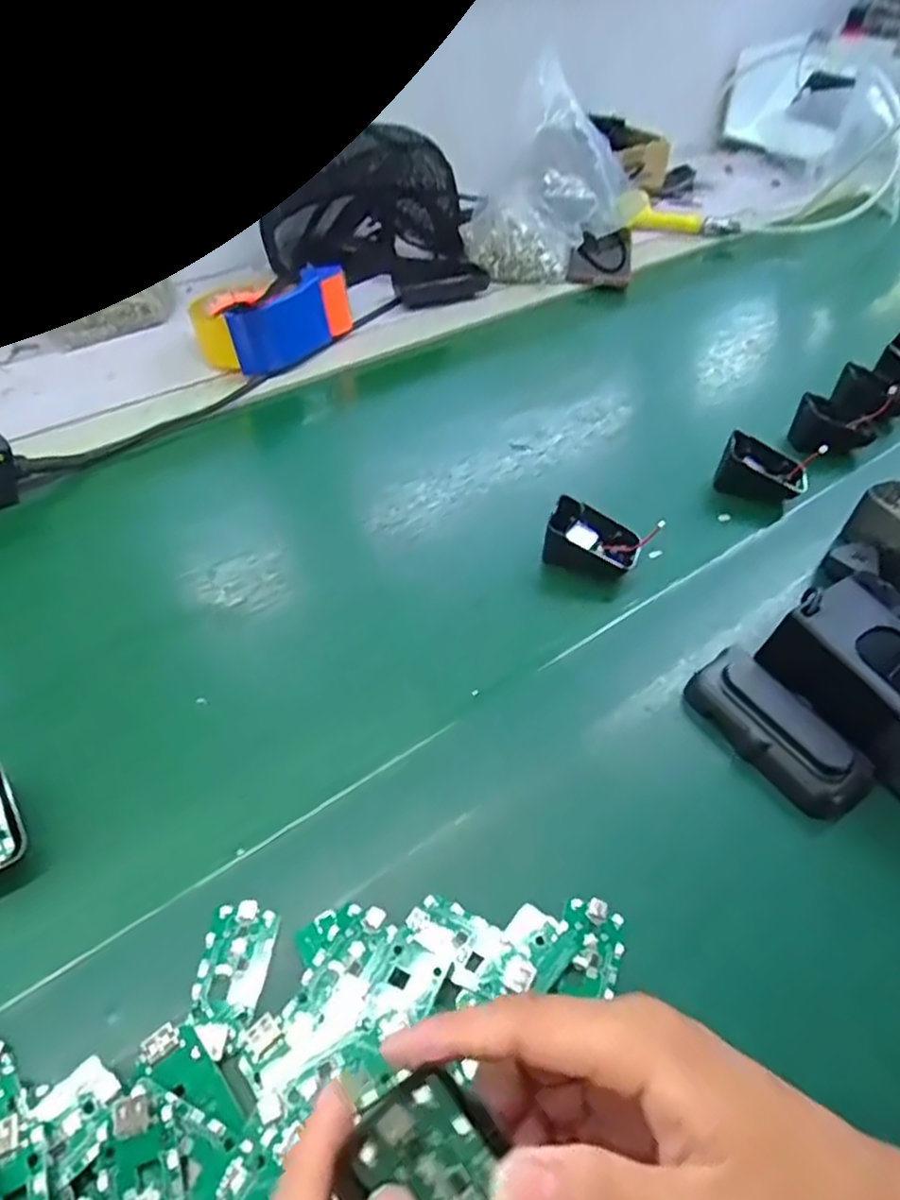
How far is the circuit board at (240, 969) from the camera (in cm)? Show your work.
Edge pixels: (252, 899), (219, 1022)
Actual span ≈ 6.0 cm
Span in pixels = √((252 - 219)² + (1022 - 899)²) = 127 px
Focal length ≈ 700 px
Depth = focal length · actual span / span in pixels = 700 · 6.0 / 127 = 33.1 cm
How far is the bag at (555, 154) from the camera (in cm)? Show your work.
Edge pixels: (558, 59), (471, 262)
Actual span ≈ 25.4 cm
Span in pixels = √((558 - 471)² + (262 - 59)²) = 221 px
Depth = focal length · actual span / span in pixels = 700 · 25.4 / 221 = 80.5 cm
